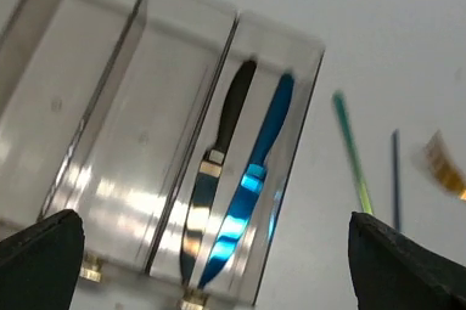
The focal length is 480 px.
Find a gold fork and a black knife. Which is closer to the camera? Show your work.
Gold fork: at (443, 170), depth ≈ 46.7 cm
Black knife: at (211, 164), depth ≈ 42.0 cm
Depths: 42.0 < 46.7
Closer: black knife
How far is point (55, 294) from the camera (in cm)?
12.7
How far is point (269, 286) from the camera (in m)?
0.403
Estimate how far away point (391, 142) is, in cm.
46.5
